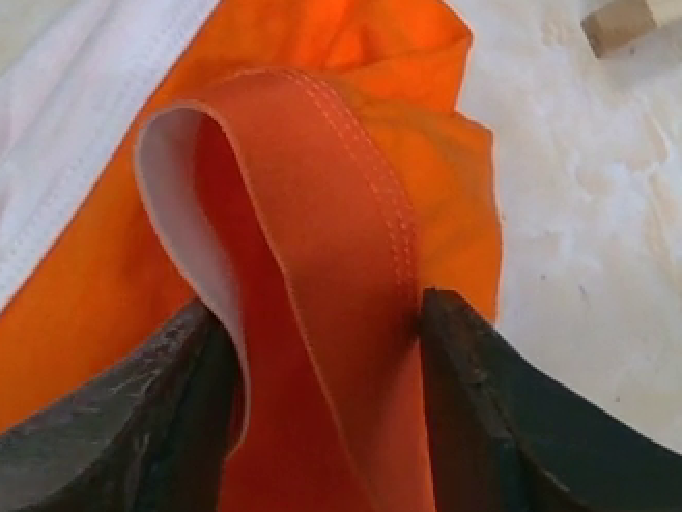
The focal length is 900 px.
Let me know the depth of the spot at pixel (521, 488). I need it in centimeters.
7.5
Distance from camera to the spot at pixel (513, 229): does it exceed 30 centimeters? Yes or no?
No.
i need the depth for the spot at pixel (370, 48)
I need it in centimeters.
19.0
